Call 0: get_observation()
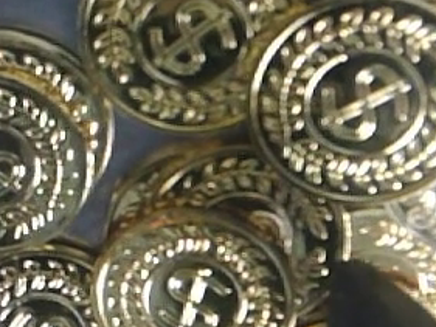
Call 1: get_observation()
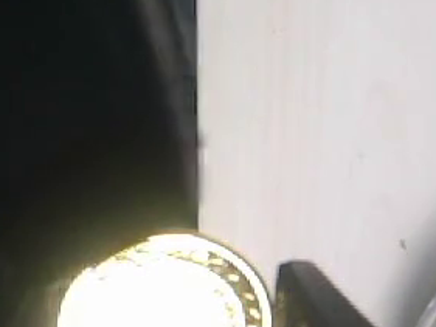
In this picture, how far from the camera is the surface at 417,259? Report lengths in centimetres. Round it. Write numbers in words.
Thirty-two centimetres.
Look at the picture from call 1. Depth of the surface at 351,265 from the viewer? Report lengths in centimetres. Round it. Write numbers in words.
Thirty-three centimetres.
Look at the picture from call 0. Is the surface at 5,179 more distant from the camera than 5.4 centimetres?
Yep.
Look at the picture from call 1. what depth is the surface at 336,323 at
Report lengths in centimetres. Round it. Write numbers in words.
Ten centimetres.
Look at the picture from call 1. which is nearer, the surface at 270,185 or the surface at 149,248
The surface at 149,248.
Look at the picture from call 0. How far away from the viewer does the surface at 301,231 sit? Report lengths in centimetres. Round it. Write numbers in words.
Thirteen centimetres.
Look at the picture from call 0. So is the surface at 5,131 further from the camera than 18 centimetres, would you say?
Nope.
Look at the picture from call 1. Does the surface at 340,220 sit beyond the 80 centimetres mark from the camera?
Nope.
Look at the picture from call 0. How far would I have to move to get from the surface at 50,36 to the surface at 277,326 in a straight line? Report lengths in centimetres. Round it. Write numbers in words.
Six centimetres.
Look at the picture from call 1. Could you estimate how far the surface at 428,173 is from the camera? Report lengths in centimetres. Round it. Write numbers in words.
Thirty-two centimetres.
